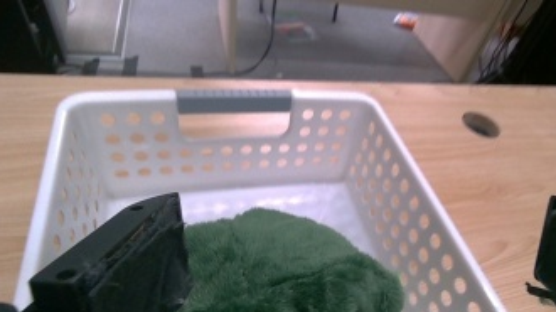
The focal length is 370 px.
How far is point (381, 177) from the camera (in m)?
0.27
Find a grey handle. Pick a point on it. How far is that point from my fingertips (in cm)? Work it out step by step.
Where the fingertips would meet: at (354, 226), depth ≈ 11.4 cm
Grey handle: at (235, 102), depth ≈ 25.0 cm
Forward = object depth − fingertip depth = 25.0 − 11.4 = 13.6 cm
Right of the fingertips ≈ -7.0 cm
Down from the fingertips ≈ -7.6 cm
Total distance = √(forward² + right² + down²) = √(13.6² + (-7.0)² + (-7.6)²) = 17.1 cm
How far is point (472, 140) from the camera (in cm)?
42.6
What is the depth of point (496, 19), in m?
1.69
